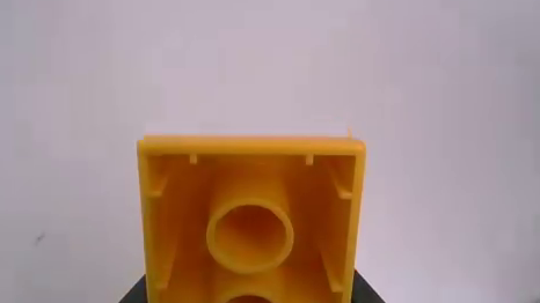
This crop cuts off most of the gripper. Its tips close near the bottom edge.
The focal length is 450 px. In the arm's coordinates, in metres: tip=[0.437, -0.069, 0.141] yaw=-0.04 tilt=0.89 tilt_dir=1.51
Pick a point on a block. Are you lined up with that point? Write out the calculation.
Block: at (250, 219)
Where the gripper would land if it went straight down: (248, 289)
Error right in the image: about 0.000 m
Error up in the image: about 0.009 m
Image right, in the arm's axes = (cos(yaw), sin(yaw)) = (cos(-0.04), sin(-0.04)) = (0.999, -0.040)
Image up, in the arm's axes = (-sin(yaw), cos(yaw)) = (0.040, 0.999)
Move = error right * image right + error up * image up = 0.000 * (0.999, -0.040) + 0.009 * (0.040, 0.999) = (0.000, 0.009) m
New position = tip + move = (0.437, -0.069) + (0.000, 0.009) = (0.437, -0.060) m
Distance to move = sqrt(0.000^2 + 0.009^2) = 0.009 m
Lined up (within 0.02 m)? 0.009 < 0.02, so yes
